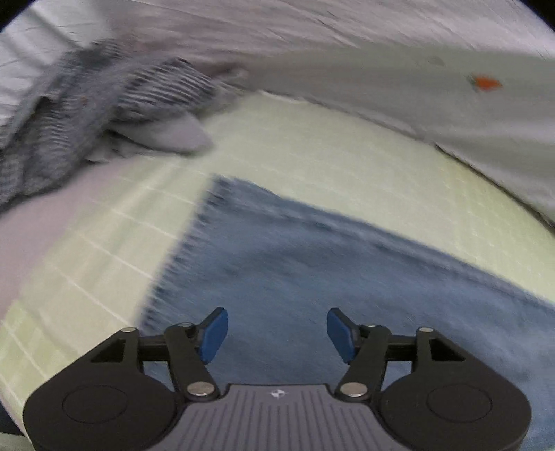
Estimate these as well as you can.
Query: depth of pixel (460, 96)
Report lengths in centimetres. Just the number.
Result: 31.4
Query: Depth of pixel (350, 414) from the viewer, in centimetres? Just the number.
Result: 5.0
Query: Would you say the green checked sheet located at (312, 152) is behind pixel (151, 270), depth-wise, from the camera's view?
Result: yes
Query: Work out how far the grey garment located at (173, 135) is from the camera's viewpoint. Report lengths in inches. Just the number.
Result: 11.9
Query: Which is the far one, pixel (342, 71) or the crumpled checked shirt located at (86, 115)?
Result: pixel (342, 71)
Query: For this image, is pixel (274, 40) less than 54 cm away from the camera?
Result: yes
